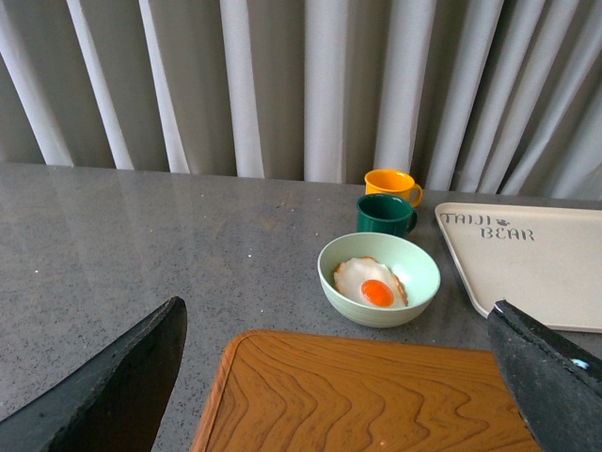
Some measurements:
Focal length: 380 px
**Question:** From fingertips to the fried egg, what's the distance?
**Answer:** 32.4 centimeters

